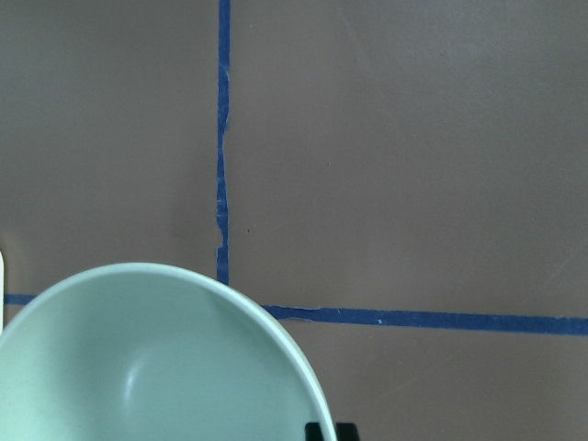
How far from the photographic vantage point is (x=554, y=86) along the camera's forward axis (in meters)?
0.25

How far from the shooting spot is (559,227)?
0.24 m

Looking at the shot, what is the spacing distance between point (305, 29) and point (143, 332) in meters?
0.23

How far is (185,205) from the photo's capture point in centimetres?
32.7

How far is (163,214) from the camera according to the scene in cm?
33.3

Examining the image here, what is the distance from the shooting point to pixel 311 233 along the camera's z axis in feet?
0.96

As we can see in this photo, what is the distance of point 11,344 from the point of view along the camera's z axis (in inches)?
6.99

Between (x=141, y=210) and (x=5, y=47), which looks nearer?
(x=141, y=210)

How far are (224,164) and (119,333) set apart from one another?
0.523 feet

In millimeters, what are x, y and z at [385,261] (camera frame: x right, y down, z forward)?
(58, 27, 274)

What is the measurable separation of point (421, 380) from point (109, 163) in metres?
0.29

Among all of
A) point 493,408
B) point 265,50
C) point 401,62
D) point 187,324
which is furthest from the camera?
point 265,50

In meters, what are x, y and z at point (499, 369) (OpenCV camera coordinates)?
(0.120, 0.089, 0.250)

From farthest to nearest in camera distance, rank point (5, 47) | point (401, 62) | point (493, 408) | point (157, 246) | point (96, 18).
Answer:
1. point (5, 47)
2. point (96, 18)
3. point (157, 246)
4. point (401, 62)
5. point (493, 408)

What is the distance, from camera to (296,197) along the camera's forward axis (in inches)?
11.67

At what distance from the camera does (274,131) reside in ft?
1.00

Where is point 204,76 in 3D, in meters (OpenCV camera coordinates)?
(-0.070, -0.109, 0.326)

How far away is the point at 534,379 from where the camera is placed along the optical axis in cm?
24.3

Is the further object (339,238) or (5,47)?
(5,47)

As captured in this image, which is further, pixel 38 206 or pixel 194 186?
pixel 38 206

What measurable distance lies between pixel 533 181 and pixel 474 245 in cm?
5.0

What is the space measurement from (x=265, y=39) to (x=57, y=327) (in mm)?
233

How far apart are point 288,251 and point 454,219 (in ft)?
0.36
